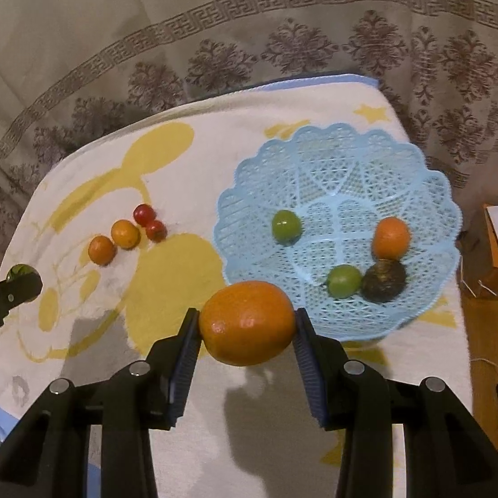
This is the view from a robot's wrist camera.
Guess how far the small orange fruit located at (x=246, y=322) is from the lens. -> ~10.2cm
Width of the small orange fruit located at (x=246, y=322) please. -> ~3.8cm
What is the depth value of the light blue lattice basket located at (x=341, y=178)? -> ~27.9cm
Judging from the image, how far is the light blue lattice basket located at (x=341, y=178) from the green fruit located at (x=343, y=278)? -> ~12.0cm
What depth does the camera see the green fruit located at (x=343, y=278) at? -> ~21.5cm
